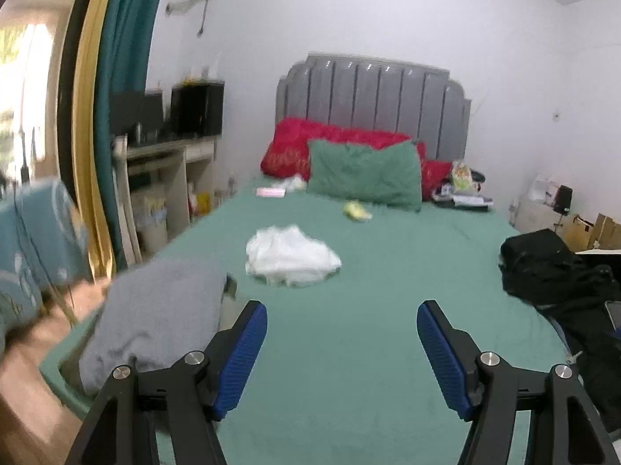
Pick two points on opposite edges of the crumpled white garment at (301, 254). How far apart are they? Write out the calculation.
Physical span ≈ 24.1 cm
Endpoints: (246, 257), (336, 253)
Span in the image = √((336 - 246)² + (257 - 253)²) = 90 px
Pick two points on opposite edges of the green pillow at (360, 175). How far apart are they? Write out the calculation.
Physical span ≈ 59.3 cm
Endpoints: (310, 175), (421, 175)
Span in the image = 421 - 310 = 111 px
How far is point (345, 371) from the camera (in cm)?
43.3
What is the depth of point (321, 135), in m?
1.60
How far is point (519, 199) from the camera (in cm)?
202.3
